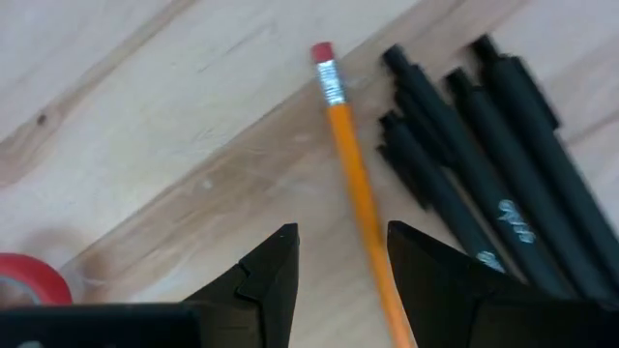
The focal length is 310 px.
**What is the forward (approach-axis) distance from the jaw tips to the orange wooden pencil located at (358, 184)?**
0.5 cm

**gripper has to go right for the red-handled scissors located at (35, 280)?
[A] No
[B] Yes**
A

